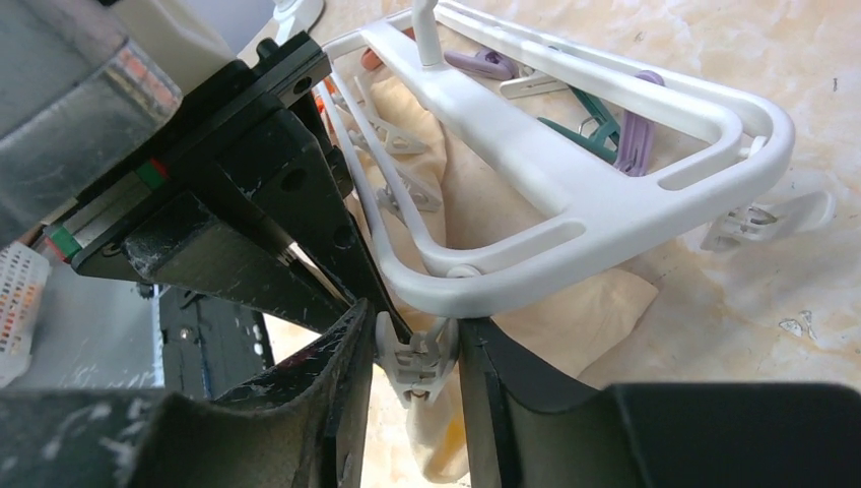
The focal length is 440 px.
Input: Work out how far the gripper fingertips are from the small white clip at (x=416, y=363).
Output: 0.8 inches
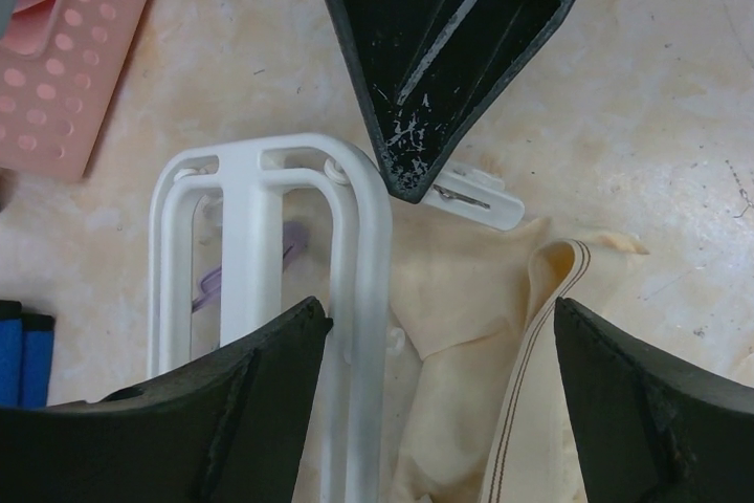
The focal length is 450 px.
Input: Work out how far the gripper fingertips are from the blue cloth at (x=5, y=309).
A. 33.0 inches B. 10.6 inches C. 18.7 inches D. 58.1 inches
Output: B
